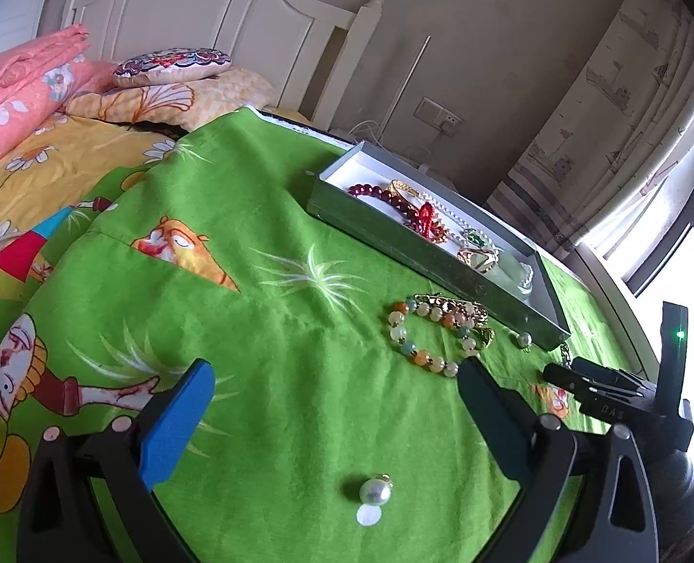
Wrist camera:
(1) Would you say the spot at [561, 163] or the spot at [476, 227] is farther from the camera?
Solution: spot at [561, 163]
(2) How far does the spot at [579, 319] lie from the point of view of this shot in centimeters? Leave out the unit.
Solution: 37.2
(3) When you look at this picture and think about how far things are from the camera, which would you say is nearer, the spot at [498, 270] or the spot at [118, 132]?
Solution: spot at [498, 270]
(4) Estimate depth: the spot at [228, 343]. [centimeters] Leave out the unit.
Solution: 13.4
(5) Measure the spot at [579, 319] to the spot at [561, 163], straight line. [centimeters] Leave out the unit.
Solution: 59.1
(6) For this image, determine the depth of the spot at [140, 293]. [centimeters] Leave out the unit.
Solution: 12.7
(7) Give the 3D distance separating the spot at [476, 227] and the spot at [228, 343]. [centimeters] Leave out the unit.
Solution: 34.2
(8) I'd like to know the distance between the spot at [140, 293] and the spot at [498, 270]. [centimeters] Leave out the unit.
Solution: 30.7
